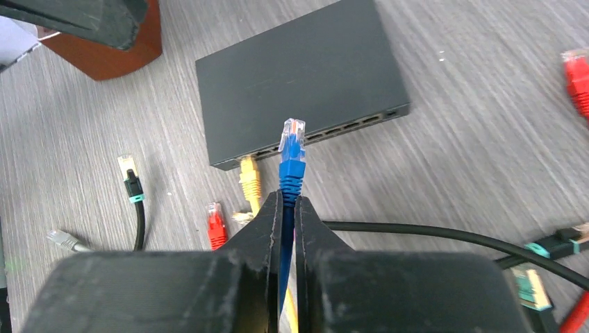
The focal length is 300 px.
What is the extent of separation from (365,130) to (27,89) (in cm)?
41.6

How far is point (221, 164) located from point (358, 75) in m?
0.127

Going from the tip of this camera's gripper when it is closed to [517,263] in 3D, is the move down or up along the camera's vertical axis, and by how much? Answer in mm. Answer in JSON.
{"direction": "down", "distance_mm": 41}

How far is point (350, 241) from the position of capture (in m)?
0.223

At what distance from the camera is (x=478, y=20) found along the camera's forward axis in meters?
0.226

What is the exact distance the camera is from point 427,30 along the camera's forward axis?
0.773 ft

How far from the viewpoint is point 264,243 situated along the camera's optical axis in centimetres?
8.5

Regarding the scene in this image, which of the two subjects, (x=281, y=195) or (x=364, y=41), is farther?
(x=364, y=41)

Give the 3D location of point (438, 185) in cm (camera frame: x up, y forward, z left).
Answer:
(-1.3, 21.2, -10.1)

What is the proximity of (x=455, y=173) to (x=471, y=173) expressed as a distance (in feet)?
0.033

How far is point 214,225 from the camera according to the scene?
247mm

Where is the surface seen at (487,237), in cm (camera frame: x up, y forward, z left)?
(-4.3, 18.2, -11.7)

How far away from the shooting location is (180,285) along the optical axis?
0.032m

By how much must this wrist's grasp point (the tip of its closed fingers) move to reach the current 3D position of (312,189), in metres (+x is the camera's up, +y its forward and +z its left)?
(-0.001, 0.089, -0.016)

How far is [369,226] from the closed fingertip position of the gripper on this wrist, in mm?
88

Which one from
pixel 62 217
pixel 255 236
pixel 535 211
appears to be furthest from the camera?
pixel 62 217

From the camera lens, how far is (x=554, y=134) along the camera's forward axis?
0.646 feet

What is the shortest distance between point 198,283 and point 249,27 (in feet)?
0.973

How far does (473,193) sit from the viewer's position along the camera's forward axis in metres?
0.204

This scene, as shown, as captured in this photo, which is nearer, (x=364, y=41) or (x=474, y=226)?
(x=474, y=226)

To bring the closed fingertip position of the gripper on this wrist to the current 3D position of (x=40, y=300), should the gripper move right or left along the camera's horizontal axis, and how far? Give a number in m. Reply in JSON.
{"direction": "left", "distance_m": 0.024}

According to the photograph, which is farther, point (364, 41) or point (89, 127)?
point (89, 127)

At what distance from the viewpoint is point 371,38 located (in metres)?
0.221

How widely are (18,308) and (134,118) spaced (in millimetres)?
227

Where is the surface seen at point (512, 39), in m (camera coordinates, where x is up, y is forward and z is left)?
(0.093, 0.216, -0.157)

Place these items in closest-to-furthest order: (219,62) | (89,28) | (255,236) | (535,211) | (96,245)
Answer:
(255,236) → (89,28) → (535,211) → (219,62) → (96,245)
